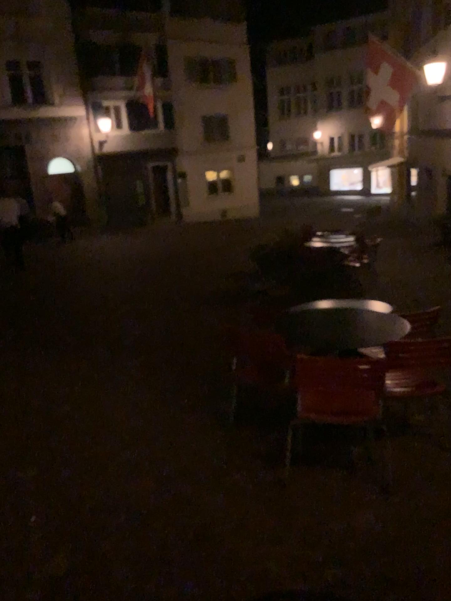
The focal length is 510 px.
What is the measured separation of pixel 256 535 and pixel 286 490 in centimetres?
39

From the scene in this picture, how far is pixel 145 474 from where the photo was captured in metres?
2.87

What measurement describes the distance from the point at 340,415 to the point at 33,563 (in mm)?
1652

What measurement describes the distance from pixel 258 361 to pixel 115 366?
6.49 feet

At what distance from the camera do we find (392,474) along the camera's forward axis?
278 cm

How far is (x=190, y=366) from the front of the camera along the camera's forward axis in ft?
15.1

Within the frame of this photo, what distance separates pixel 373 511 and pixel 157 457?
4.17 ft

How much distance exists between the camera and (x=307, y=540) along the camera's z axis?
228 centimetres

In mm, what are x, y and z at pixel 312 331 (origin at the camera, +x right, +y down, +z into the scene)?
(530, 224, 3057)

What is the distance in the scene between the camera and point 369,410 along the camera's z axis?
2.68m

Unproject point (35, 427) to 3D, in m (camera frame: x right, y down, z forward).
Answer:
(-1.30, 0.92, 3.49)

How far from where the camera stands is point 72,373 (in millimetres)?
4496

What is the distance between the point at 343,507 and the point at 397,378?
810 millimetres

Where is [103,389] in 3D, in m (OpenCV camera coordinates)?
(-0.98, 0.78, 4.12)

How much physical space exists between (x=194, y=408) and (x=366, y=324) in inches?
57.9

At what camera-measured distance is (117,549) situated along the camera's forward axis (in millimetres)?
2268

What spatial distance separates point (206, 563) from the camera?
2.16m

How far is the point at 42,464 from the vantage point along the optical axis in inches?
118
